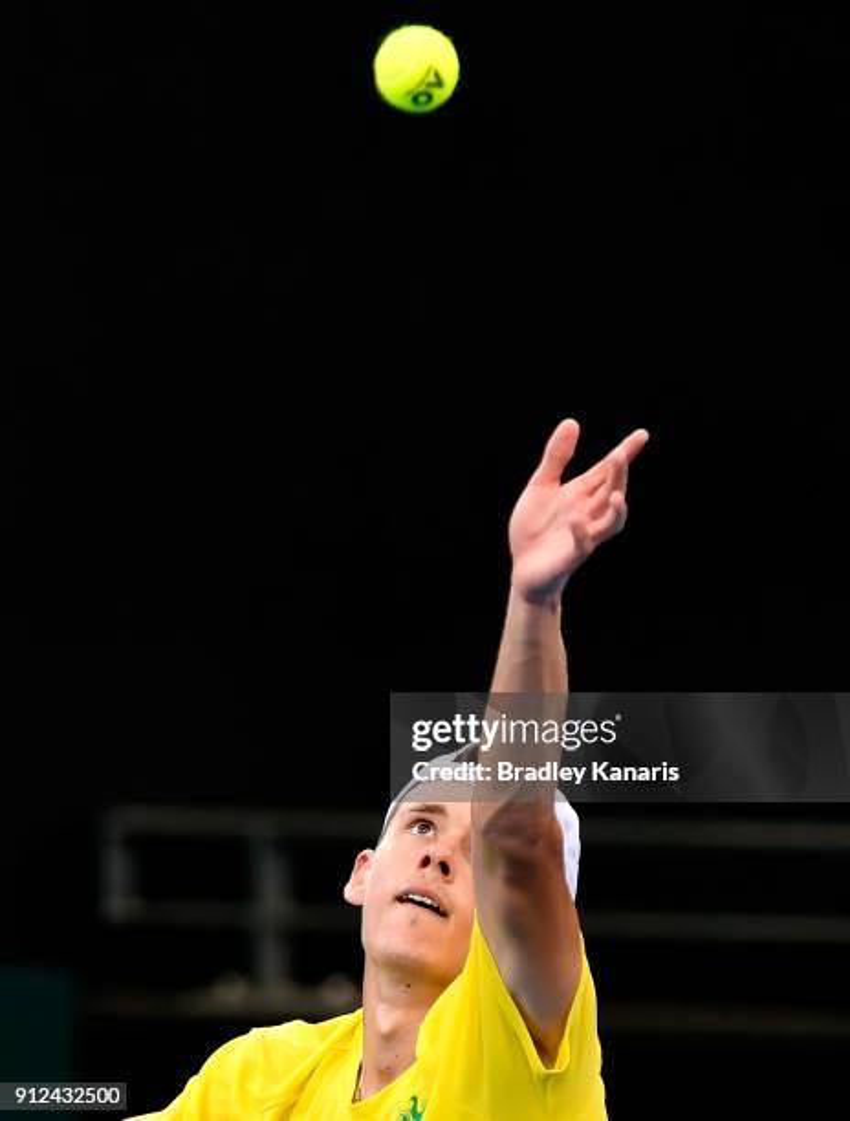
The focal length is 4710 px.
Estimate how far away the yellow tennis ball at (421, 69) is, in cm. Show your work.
Endpoints: (416, 24), (416, 115)
Real span ~ 28.0 cm
Apparent span = 115 - 24 = 91 px
Depth = focal length * real span / apparent span = 4710 * 28.0 / 91 = 1449.2 cm
